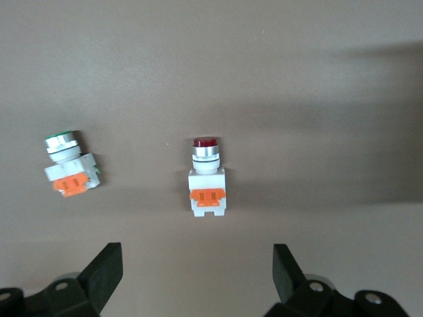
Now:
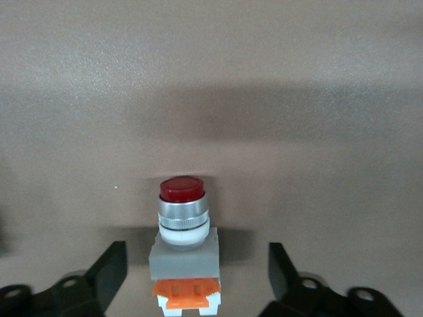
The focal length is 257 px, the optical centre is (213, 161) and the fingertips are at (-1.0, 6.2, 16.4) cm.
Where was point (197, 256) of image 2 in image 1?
[213, 176]
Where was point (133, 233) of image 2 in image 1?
[177, 171]
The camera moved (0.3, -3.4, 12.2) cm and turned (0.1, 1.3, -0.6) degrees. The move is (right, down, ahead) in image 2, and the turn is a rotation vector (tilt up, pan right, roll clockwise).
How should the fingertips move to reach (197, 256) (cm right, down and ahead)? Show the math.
In image 1: (213, 176)
Lens distortion: small
With the camera's turn undone = (213, 176) rotated by (-0.1, -1.3, 0.6) degrees = (207, 176)
Parallax in y = 176 - 256 = -80 px
Pixels from centre = 176 - 161 = 15 px
Depth = (focal length · move down - pixels from centre · move ahead) / parallax = (257 · (-3.4) - 15 · 12.2) / (-80) = (-873.8 - 183) / (-80) = -1056.8 / (-80) = 13.2 cm
Right of the camera = (x - centre x) · depth / focal length = (197 - 213) · 13.2 / 257 = -0.8 cm
Down from the camera = (y - centre y) · depth / focal length = (256 - 161) · 13.2 / 257 = 4.9 cm
From the fingertips = (right, down, depth) - fingertips = (-0.8, 4.9, 13.2) - (-1.0, 6.2, 16.4) = (0.2, -1.3, -3.2) cm
Between the fingers? maybe
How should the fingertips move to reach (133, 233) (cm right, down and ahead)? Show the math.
In image 1: (177, 171)
Lens distortion: small
With the camera's turn undone = (177, 171) rotated by (-0.1, -1.3, 0.6) degrees = (171, 171)
Parallax in y = 171 - 233 = -62 px
Pixels from centre = 171 - 161 = 10 px
Depth = (focal length · move down - pixels from centre · move ahead) / parallax = (257 · (-3.4) - 10 · 12.2) / (-62) = (-873.8 - 122) / (-62) = -995.8 / (-62) = 16.1 cm
Right of the camera = (x - centre x) · depth / focal length = (133 - 213) · 16.1 / 257 = -5.0 cm
Down from the camera = (y - centre y) · depth / focal length = (233 - 161) · 16.1 / 257 = 4.5 cm
From the fingertips = (right, down, depth) - fingertips = (-5.0, 4.5, 16.1) - (-1.0, 6.2, 16.4) = (-4.0, -1.7, -0.3) cm
Between the fingers? maybe
